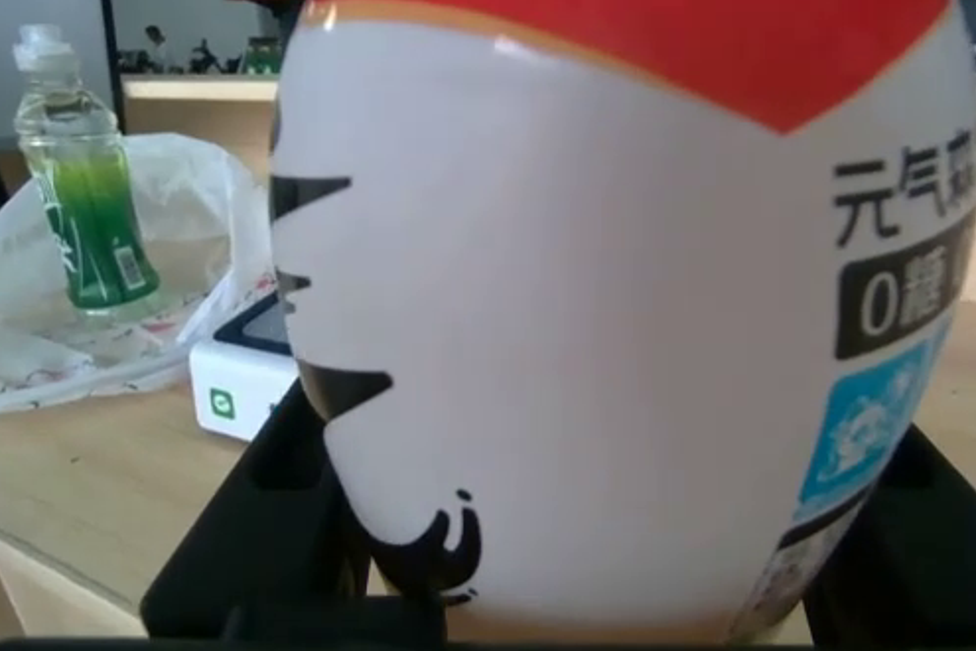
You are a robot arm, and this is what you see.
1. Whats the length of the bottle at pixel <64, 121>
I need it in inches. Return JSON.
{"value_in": 8.8}
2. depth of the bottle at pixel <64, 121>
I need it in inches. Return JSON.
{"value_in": 18.8}
